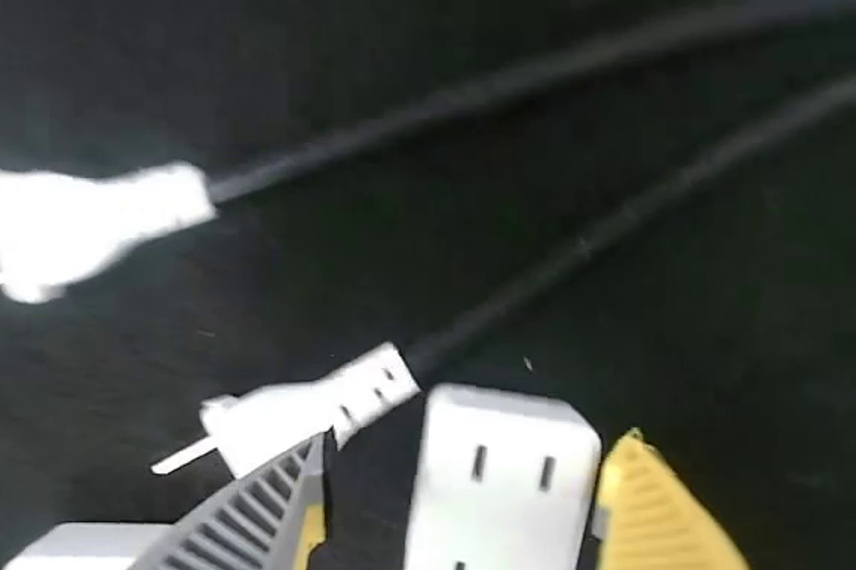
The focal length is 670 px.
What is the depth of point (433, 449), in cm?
12.1
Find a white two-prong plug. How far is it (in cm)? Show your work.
Pixel: (52, 229)
Edges: (59, 174), (62, 292)
Apparent span = √((62 − 59)² + (292 − 174)²) = 118 px
True span ≈ 2.4 cm
Depth = focal length × true span / apparent span = 670 × 2.4 / 118 = 13.6 cm
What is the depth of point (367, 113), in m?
0.133
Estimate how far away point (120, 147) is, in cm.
13.6
